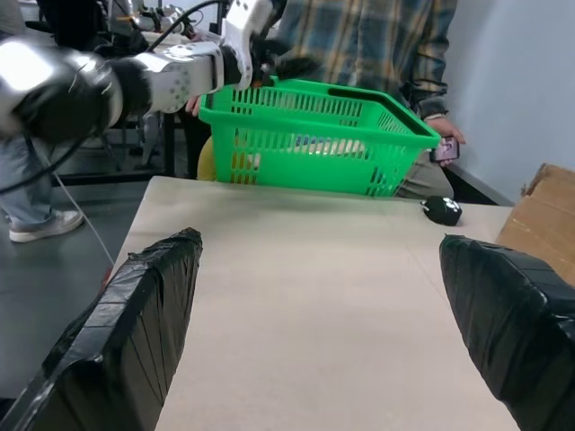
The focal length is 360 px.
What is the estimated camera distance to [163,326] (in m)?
0.07

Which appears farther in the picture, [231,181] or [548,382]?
[231,181]

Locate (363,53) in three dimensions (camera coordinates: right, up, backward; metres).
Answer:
(0.200, 0.424, -0.898)

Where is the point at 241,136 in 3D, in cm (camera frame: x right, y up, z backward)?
(-6.9, 13.0, -55.5)

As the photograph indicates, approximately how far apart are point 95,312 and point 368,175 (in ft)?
1.93

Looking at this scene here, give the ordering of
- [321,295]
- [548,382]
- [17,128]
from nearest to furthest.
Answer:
[548,382] < [17,128] < [321,295]

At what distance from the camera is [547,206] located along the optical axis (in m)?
0.46

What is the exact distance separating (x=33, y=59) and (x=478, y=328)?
34.2cm

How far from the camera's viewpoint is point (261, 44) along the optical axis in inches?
18.42

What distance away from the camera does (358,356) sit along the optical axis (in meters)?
0.32

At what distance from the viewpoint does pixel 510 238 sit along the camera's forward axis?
1.647 feet

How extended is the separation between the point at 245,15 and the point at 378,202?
0.36m

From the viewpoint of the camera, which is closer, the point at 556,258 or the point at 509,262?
the point at 509,262

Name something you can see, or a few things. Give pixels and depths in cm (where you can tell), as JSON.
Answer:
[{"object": "basket", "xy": [314, 135]}, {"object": "plaid shirt", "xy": [377, 45], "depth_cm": 89.4}]

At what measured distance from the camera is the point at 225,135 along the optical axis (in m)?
0.55

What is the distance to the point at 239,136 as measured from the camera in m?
0.56

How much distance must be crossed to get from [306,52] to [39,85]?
727 millimetres

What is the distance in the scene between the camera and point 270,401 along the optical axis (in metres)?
0.28
